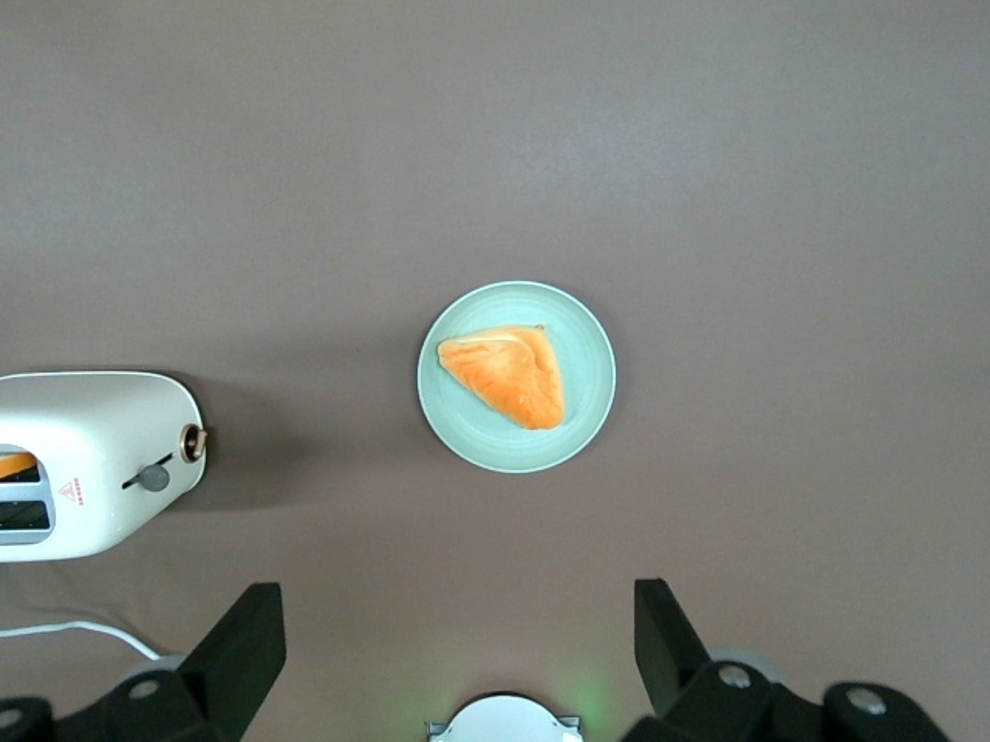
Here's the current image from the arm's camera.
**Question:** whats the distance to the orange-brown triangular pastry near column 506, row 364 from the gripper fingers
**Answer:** about 16.5 inches

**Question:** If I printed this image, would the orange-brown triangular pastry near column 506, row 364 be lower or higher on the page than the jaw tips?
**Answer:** higher

